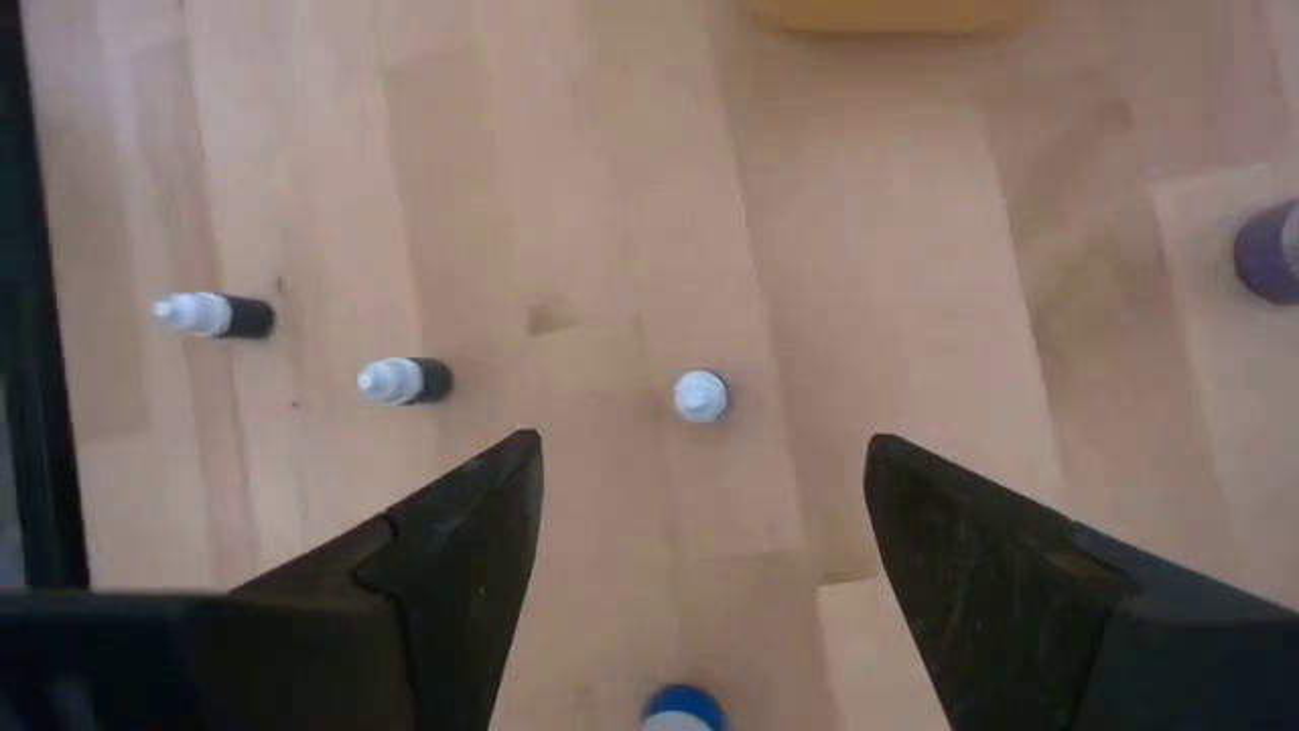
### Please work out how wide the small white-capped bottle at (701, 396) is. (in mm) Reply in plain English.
roughly 17 mm

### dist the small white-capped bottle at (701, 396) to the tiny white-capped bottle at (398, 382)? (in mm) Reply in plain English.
~110 mm

